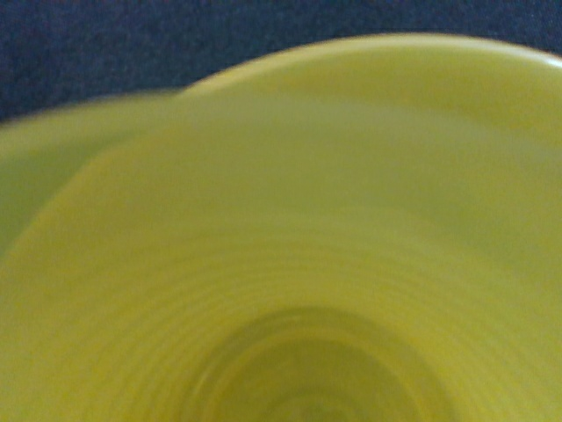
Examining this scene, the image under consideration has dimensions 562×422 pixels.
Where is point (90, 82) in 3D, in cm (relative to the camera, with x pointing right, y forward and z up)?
(-4.0, 11.3, 2.7)

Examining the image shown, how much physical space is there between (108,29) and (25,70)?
0.064ft

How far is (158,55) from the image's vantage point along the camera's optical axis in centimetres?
11.3

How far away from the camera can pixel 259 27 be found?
0.11 meters

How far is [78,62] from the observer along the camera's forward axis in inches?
4.43

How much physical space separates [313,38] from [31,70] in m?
0.06

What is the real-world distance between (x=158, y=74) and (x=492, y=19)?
70 millimetres

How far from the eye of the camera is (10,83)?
0.11m

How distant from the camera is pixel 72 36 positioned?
11.3 cm

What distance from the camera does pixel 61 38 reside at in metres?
0.11

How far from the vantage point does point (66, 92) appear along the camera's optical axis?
113 mm

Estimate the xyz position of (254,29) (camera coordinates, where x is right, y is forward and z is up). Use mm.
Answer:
(-6, 112, 38)

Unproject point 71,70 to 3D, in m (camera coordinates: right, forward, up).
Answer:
(-0.044, 0.113, 0.029)

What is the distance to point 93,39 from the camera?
11.3cm

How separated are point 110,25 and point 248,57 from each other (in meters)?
0.03

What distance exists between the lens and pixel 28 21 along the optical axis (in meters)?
0.11
